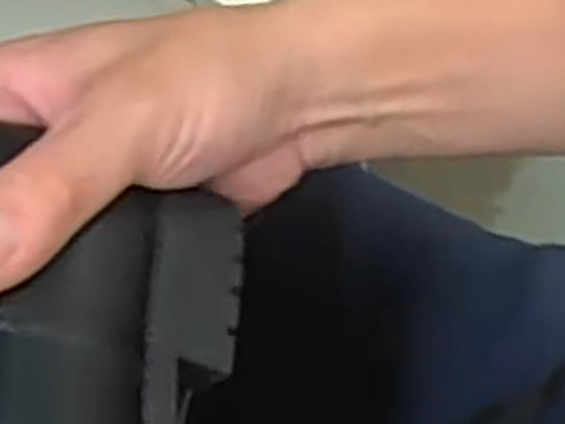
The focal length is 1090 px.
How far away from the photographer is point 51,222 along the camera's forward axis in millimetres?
267

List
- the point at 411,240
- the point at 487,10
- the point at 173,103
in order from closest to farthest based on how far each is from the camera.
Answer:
the point at 173,103 < the point at 487,10 < the point at 411,240

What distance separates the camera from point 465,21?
345mm

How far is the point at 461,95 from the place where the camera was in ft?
1.157

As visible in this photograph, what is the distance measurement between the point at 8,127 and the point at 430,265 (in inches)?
14.51

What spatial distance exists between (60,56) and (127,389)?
10.6cm

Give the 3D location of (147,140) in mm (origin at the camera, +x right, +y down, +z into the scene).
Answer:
(-36, -19, 289)

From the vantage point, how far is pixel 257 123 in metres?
0.314

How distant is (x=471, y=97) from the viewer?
0.353 meters

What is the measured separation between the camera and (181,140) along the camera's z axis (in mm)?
296

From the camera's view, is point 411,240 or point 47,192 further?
point 411,240

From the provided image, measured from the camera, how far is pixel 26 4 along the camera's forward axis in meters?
0.440

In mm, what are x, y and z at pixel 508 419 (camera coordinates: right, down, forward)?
(91, 84, 451)

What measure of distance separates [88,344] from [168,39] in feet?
0.305

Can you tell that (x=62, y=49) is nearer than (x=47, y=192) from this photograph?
No

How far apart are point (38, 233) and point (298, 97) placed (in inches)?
3.91

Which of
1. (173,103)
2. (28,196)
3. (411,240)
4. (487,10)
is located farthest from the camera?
(411,240)

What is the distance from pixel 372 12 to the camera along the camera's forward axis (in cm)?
33.9

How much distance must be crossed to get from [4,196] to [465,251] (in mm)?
411

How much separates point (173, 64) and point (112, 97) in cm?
2.1

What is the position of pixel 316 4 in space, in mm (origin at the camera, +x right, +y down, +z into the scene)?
(11, -64, 338)

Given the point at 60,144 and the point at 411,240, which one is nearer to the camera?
the point at 60,144

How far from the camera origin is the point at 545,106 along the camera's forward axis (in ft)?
1.187
